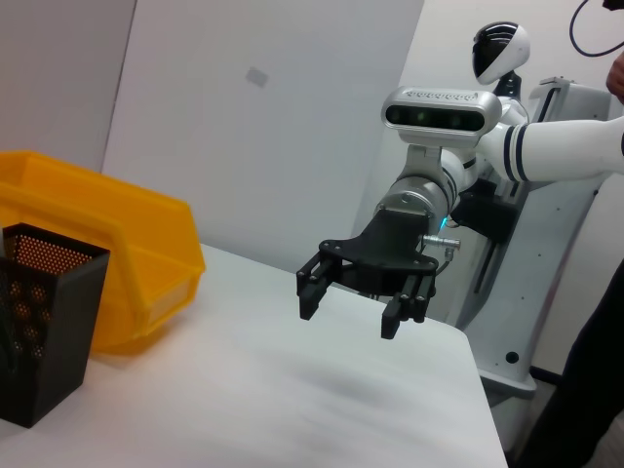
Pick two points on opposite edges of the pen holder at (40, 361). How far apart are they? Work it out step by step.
Actual size ≈ 13.1 cm
Edges: (20, 424), (58, 234)
Size in the image = sqrt((58 - 20)^2 + (424 - 234)^2) = 194 px
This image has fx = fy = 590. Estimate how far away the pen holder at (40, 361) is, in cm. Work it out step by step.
Depth = focal length * actual size / size in the image = 590 * 13.1 / 194 = 39.8 cm
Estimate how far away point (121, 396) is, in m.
0.455
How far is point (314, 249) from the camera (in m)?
0.920
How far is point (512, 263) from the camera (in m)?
2.057
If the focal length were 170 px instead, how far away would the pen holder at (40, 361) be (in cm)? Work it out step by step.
Depth = focal length * actual size / size in the image = 170 * 13.1 / 194 = 11.5 cm
